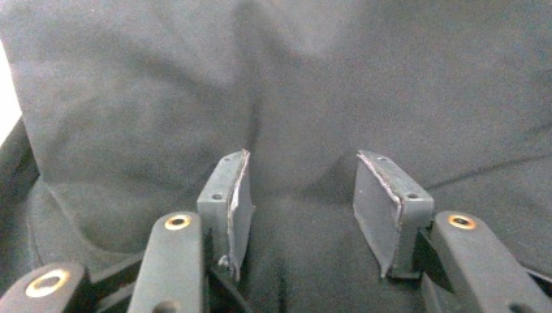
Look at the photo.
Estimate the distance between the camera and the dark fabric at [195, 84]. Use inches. approximately 6.1 inches
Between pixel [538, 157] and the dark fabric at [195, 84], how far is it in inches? approximately 6.8 inches
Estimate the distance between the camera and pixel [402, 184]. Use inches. approximately 3.1 inches
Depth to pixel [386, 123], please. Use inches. approximately 5.6 inches
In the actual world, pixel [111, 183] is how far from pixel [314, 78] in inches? approximately 4.5 inches
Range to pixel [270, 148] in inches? approximately 5.7 inches
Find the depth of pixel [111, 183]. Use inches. approximately 5.2 inches
